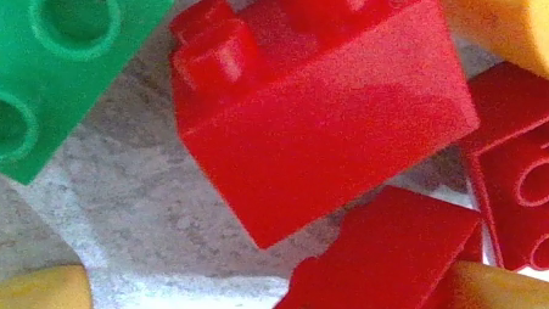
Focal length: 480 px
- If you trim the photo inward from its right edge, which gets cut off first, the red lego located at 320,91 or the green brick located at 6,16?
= the red lego
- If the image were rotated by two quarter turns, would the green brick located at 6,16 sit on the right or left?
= right
